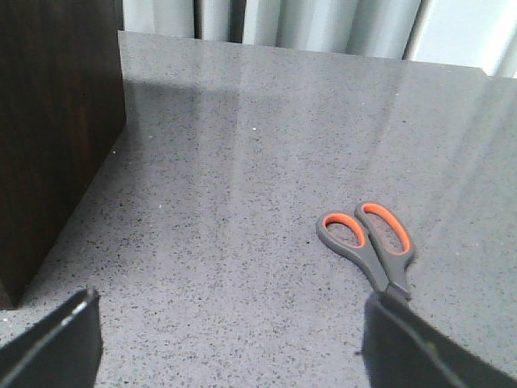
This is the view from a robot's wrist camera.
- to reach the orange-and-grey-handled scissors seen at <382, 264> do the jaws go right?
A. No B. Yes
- B
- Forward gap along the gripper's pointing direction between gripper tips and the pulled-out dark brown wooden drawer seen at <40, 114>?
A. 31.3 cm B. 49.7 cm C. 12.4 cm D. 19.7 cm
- D
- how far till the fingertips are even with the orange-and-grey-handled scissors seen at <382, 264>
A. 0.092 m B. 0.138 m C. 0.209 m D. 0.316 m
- C
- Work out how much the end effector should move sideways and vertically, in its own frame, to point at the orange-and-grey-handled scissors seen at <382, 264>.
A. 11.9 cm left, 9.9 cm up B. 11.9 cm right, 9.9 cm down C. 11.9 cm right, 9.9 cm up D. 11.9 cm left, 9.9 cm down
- B
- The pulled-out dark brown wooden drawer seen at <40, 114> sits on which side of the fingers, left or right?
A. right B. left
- B
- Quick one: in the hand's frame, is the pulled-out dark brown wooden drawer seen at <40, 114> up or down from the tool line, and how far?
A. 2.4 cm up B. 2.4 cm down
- A
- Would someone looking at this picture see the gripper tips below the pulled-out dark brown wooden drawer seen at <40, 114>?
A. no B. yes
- B
